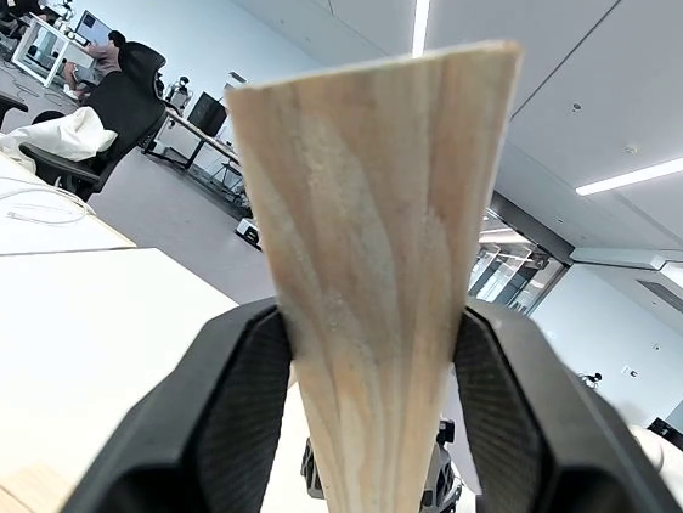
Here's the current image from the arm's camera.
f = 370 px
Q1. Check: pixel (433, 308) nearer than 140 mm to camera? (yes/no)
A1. Yes

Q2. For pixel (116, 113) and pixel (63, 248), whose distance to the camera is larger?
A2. pixel (116, 113)

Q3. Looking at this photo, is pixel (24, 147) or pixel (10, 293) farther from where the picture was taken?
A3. pixel (24, 147)

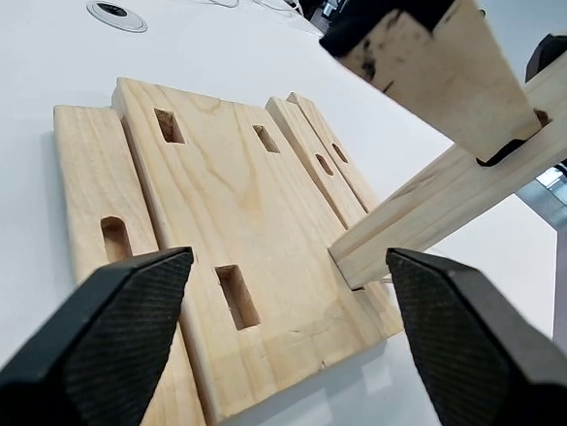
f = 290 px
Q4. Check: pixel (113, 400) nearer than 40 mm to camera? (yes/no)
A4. No

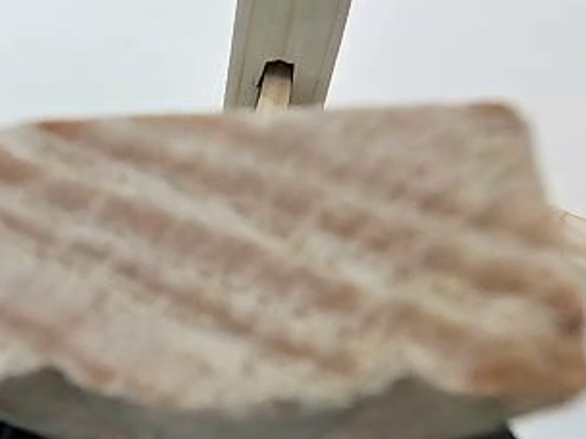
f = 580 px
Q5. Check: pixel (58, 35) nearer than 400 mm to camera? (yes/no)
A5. No

